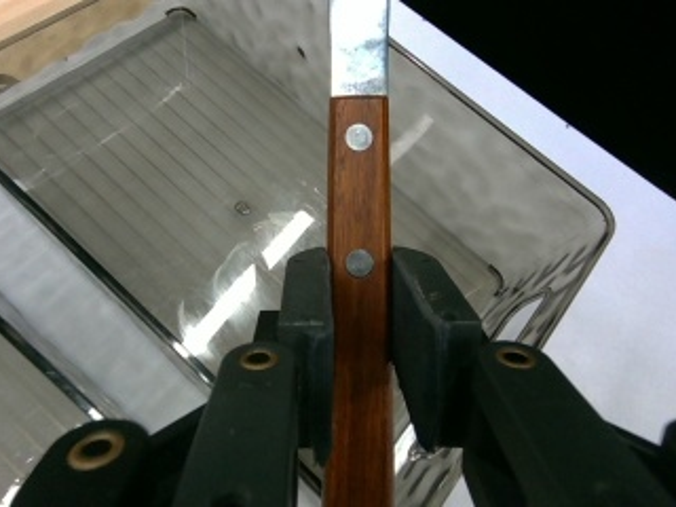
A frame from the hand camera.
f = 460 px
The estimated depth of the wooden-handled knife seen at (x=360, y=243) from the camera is 8.9 cm.
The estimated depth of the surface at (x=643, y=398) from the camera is 24.4 cm.
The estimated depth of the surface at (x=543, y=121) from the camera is 30.9 cm.
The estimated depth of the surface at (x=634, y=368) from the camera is 24.9 cm.
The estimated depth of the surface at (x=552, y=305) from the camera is 16.8 cm.
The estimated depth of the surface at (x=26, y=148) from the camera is 22.4 cm.
